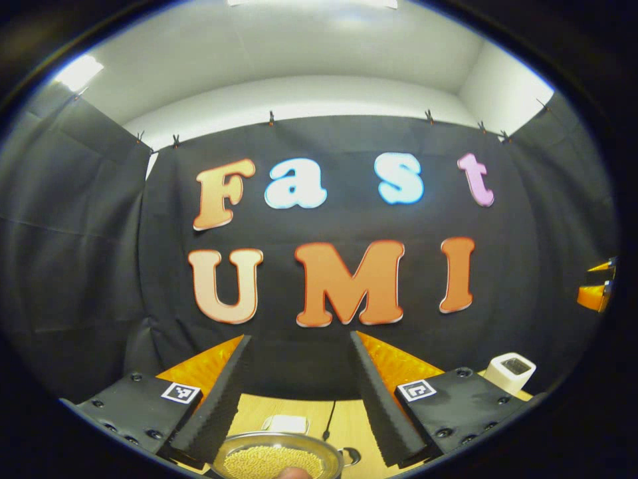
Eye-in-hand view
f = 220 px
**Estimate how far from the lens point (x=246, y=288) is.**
22 in

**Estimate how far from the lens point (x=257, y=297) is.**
22 in

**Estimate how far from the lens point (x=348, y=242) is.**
22 in

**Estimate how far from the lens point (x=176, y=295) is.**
23 in

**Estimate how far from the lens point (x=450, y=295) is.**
20 in

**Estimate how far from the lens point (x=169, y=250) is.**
24 in

